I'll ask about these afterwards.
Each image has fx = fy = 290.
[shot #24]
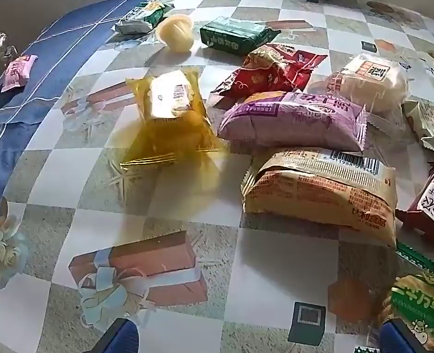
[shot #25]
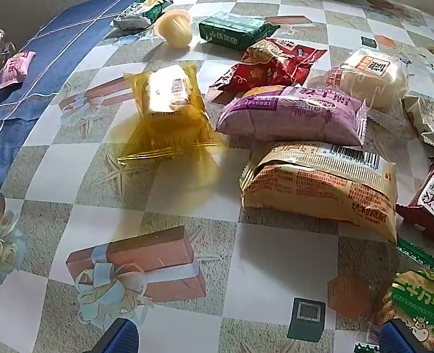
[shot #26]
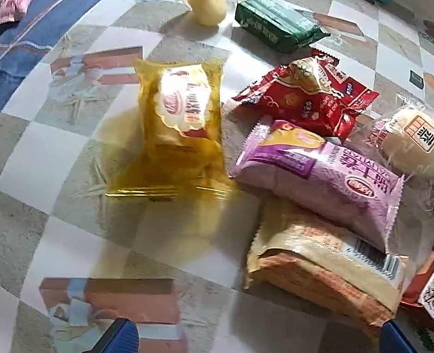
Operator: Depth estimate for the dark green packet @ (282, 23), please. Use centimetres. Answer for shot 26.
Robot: approximately 22.8 centimetres
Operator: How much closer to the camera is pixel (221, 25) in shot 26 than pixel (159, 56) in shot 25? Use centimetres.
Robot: 5.6 centimetres
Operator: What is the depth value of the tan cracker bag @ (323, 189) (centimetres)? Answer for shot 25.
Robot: approximately 15.0 centimetres
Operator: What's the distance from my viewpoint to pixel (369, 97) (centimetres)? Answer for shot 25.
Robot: approximately 20.2 centimetres
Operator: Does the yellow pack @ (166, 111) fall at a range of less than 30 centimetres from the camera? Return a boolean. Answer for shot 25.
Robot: true
